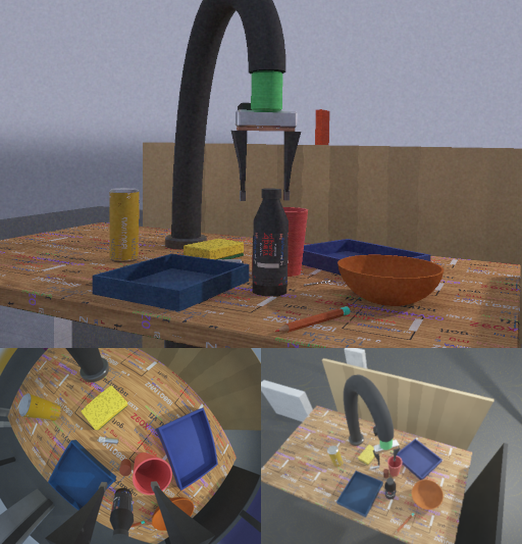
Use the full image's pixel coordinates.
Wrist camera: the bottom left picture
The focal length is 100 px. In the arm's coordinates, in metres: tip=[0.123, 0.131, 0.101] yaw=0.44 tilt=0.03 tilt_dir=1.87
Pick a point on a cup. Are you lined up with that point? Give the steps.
Cup: at (150, 473)
Spot straight below the gripper: (128, 469)
Error right in the image ≈ 0.055 m
Error up in the image ≈ -0.018 m
Image right, in the arm's axes = (cos(yaw), sin(yaw)) = (cos(0.44), sin(0.44)) = (0.905, 0.426)
Image up, in the arm's axes = (-sin(yaw), cos(yaw)) = (-0.426, 0.905)
Move = error right * image right + error up * image up = 0.055 * (0.905, 0.426) + (-0.018) * (-0.426, 0.905) = (0.057, 0.007) m
Goal = tip + move = (0.123, 0.131) + (0.057, 0.007) = (0.180, 0.138) m
Length of the move = sqrt(0.057^2 + 0.007^2) = 0.057 m
Lined up (within 0.02 m)? 0.057 >= 0.02, so no
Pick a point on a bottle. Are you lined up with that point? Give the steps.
Bottle: at (121, 514)
Spot straight below the gripper: (128, 469)
Error right in the image ≈ -0.015 m
Error up in the image ≈ -0.080 m
Image right, in the arm's axes = (cos(yaw), sin(yaw)) = (cos(0.44), sin(0.44)) = (0.905, 0.426)
Image up, in the arm's axes = (-sin(yaw), cos(yaw)) = (-0.426, 0.905)
Move = error right * image right + error up * image up = -0.015 * (0.905, 0.426) + (-0.080) * (-0.426, 0.905) = (0.021, -0.079) m
Goal = tip + move = (0.123, 0.131) + (0.021, -0.079) = (0.144, 0.052) m
Length of the move = sqrt(0.021^2 + (-0.079)^2) = 0.082 m
Lined up (within 0.02 m)? 0.082 >= 0.02, so no
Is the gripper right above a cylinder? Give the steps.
Cylinder: at (125, 468)
Spot straight below the gripper: (128, 469)
Error right in the image ≈ -0.007 m
Error up in the image ≈ 0.003 m
Image right, in the arm's axes = (cos(yaw), sin(yaw)) = (cos(0.44), sin(0.44)) = (0.905, 0.426)
Image up, in the arm's axes = (-sin(yaw), cos(yaw)) = (-0.426, 0.905)
Move = error right * image right + error up * image up = -0.007 * (0.905, 0.426) + 0.003 * (-0.426, 0.905) = (-0.008, 0.000) m
Goal = tip + move = (0.123, 0.131) + (-0.008, 0.000) = (0.115, 0.131) m
Length of the move = sqrt((-0.008)^2 + 0.000^2) = 0.008 m
Lined up (within 0.02 m)? 0.008 < 0.02, so yes
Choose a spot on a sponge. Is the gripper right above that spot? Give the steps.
Sponge: at (104, 407)
Spot straight below the gripper: (128, 469)
Error right in the image ≈ -0.058 m
Error up in the image ≈ 0.141 m
Image right, in the arm's axes = (cos(yaw), sin(yaw)) = (cos(0.44), sin(0.44)) = (0.905, 0.426)
Image up, in the arm's axes = (-sin(yaw), cos(yaw)) = (-0.426, 0.905)
Move = error right * image right + error up * image up = -0.058 * (0.905, 0.426) + 0.141 * (-0.426, 0.905) = (-0.113, 0.103) m
Goal = tip + move = (0.123, 0.131) + (-0.113, 0.103) = (0.010, 0.234) m
Length of the move = sqrt((-0.113)^2 + 0.103^2) = 0.153 m
Lined up (within 0.02 m)? 0.153 >= 0.02, so no
